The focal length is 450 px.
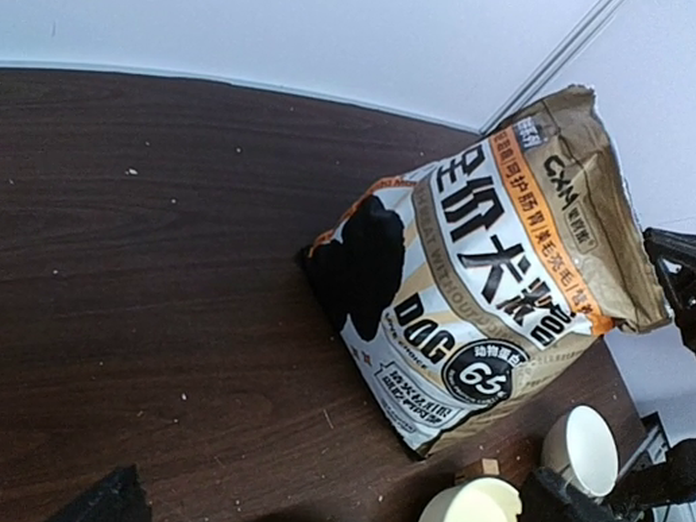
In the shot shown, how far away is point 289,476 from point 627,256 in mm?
305

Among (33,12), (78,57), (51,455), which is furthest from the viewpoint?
(78,57)

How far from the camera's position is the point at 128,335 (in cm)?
33.5

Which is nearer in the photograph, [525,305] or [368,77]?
[525,305]

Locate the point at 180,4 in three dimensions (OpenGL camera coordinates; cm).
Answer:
(-20.6, 32.1, -47.8)

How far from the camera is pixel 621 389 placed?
69.6cm

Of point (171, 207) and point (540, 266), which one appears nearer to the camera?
point (540, 266)

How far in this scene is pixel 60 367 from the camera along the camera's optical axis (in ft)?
0.95

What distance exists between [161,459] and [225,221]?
0.803 ft

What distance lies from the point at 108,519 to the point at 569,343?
0.32 metres

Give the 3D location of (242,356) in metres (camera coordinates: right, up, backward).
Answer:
(-0.092, -0.083, -0.381)

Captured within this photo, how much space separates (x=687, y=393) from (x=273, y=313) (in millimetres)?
779

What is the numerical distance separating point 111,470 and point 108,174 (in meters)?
0.28

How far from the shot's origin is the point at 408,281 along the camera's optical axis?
0.32 metres

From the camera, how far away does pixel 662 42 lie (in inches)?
25.91

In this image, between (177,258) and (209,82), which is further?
(209,82)

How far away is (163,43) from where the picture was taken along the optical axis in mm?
514

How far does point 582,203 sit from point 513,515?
31.5cm

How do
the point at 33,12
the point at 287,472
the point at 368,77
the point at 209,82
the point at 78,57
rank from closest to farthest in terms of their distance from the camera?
the point at 287,472
the point at 33,12
the point at 78,57
the point at 209,82
the point at 368,77

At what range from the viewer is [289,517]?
32.1cm

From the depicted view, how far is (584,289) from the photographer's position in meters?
0.28

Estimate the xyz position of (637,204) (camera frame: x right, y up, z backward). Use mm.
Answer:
(554, 108, -746)

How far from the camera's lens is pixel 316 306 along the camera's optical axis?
0.46 m
